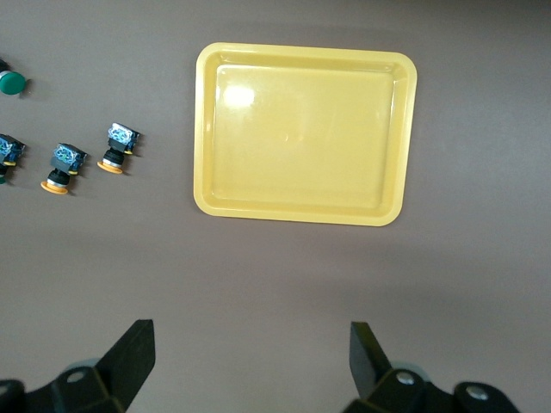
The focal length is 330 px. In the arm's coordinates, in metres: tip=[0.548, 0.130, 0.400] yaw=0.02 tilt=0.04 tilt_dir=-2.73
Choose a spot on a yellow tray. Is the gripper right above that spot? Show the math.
Yellow tray: pixel (305, 133)
Spot straight below the gripper: (278, 213)
Offset right in the image ~ 0.045 m
Offset up in the image ~ 0.128 m
Image right, in the arm's axes = (cos(yaw), sin(yaw)) = (cos(0.02), sin(0.02)) = (1.000, 0.020)
Image up, in the arm's axes = (-sin(yaw), cos(yaw)) = (-0.020, 1.000)
Move = offset right * image right + offset up * image up = 0.045 * (1.000, 0.020) + 0.128 * (-0.020, 1.000) = (0.042, 0.129) m
Target = tip + move = (0.548, 0.130) + (0.042, 0.129) = (0.590, 0.259) m
Length of the move = sqrt(0.042**2 + 0.129**2) = 0.136 m
Lined up (within 0.02 m)? 0.136 >= 0.02, so no
